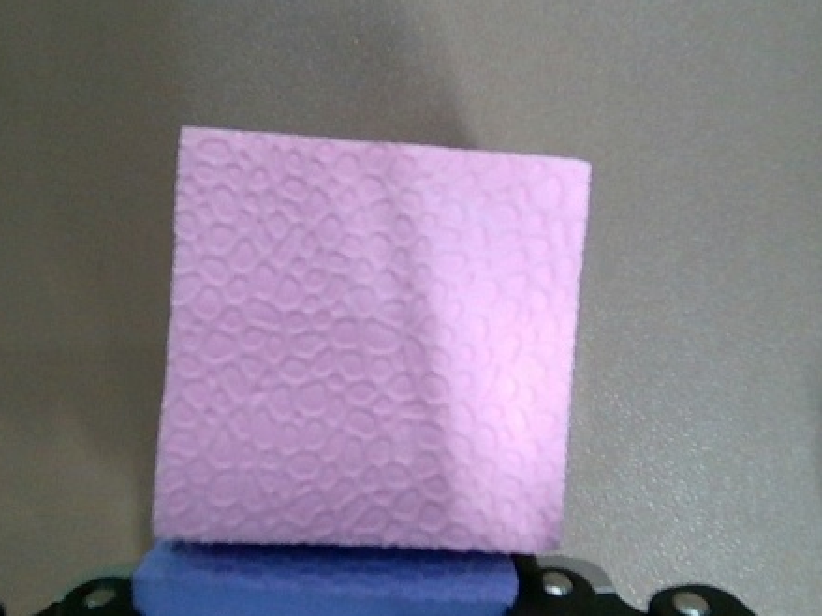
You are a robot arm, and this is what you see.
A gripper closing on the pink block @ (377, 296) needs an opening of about 0.057 m.
